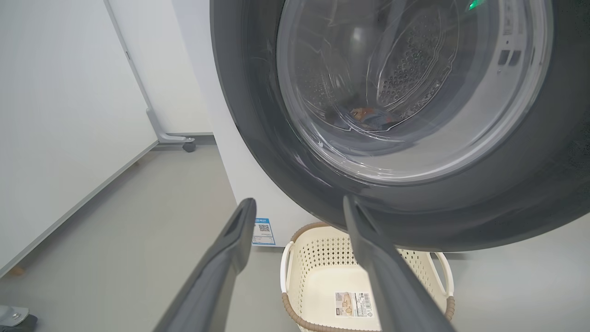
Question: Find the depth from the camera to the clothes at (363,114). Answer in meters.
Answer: 0.40 meters

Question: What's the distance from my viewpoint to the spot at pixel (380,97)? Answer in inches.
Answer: 15 inches

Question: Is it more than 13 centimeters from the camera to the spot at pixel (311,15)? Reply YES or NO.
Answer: YES

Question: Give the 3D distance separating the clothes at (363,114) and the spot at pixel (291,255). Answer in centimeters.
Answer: 30 centimeters

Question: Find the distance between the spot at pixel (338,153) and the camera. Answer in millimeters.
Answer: 402 millimeters

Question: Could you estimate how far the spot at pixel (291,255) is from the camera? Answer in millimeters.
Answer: 445 millimeters

